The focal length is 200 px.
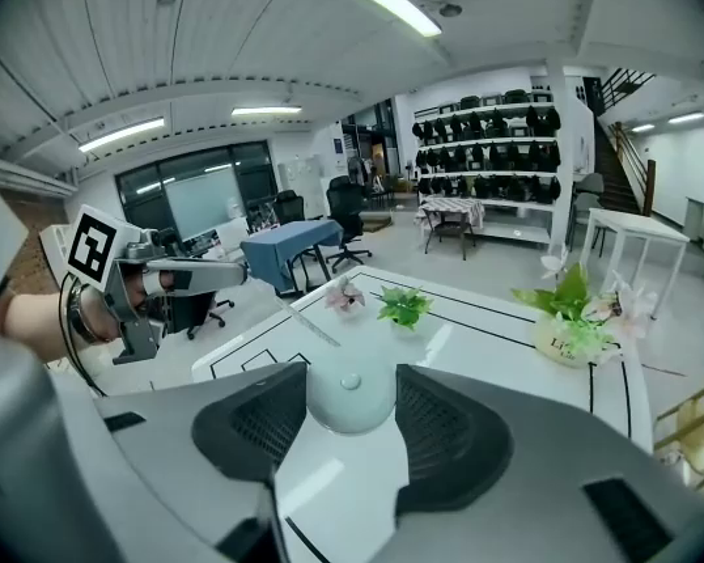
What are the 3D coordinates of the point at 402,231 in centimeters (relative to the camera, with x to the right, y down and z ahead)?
(98.1, -97.5, 368.4)

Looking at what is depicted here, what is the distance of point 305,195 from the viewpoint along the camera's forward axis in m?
4.606

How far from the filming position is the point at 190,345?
1740 mm

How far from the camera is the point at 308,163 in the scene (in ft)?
14.429

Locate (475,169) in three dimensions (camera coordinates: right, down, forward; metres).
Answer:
(1.736, -1.542, 2.236)

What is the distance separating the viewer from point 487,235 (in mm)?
2520

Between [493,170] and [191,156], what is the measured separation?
564.3 cm

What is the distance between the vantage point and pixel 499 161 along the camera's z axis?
1.929 meters

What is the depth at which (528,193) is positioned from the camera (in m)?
1.894

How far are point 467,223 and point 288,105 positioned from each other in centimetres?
390.4

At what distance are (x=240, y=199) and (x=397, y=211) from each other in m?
3.720

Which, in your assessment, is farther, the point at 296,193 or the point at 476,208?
the point at 296,193

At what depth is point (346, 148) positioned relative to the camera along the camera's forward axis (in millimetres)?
5092

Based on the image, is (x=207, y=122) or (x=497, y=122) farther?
(x=207, y=122)

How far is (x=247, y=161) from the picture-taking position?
13.048 ft

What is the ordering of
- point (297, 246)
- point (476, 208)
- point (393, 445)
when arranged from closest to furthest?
point (393, 445), point (297, 246), point (476, 208)

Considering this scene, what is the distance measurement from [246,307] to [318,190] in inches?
147.44
